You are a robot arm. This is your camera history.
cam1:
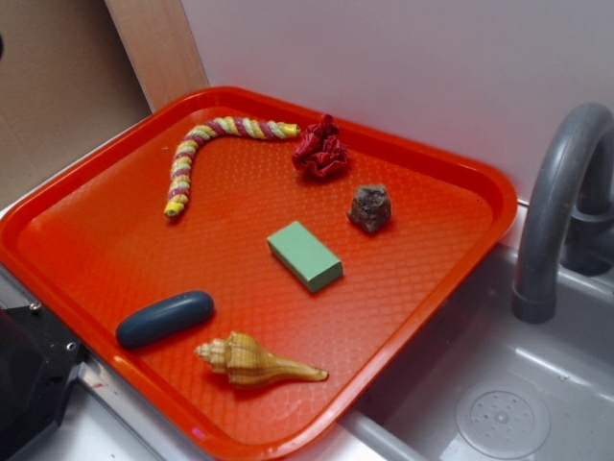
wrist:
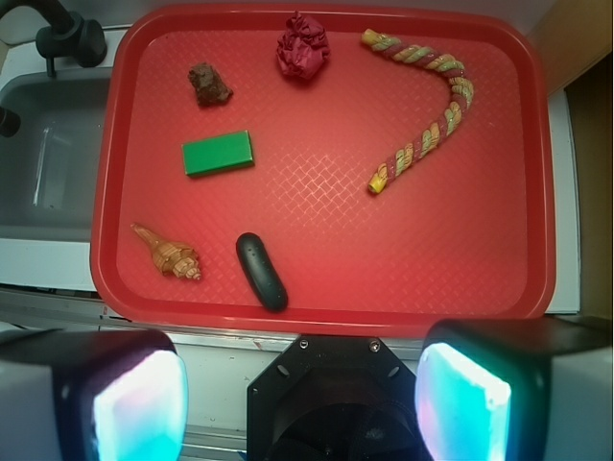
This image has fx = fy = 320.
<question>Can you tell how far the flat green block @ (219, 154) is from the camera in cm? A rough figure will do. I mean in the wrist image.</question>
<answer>28 centimeters</answer>
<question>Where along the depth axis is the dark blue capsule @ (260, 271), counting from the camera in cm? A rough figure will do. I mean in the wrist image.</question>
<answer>26 centimeters</answer>
